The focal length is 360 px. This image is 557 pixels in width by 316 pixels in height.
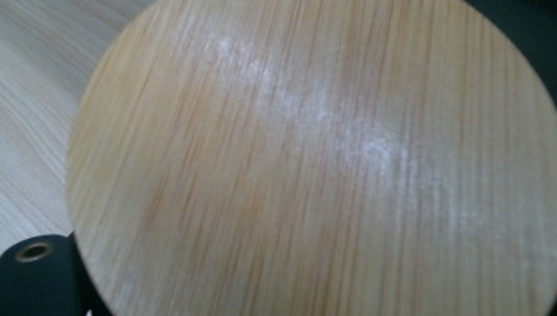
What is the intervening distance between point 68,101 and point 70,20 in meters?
0.055

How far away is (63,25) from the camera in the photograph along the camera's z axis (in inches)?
7.66

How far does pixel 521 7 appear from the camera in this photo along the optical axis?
19.2 cm

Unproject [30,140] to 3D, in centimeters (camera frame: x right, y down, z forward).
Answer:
(-12.2, -0.8, 16.8)

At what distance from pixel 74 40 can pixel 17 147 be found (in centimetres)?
6.7

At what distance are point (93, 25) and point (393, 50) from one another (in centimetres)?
20.0

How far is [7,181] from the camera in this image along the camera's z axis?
16.0 centimetres

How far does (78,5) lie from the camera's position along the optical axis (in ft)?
0.657

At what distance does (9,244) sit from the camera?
0.151 meters

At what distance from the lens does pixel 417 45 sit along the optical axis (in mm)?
48

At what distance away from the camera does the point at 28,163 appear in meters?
0.164

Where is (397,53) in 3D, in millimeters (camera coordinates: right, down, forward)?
(16, -14, 48)

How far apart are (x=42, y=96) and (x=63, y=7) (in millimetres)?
61

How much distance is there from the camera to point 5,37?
0.190 m

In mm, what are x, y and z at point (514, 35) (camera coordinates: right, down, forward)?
(120, -63, 185)

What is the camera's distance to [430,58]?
1.88 inches
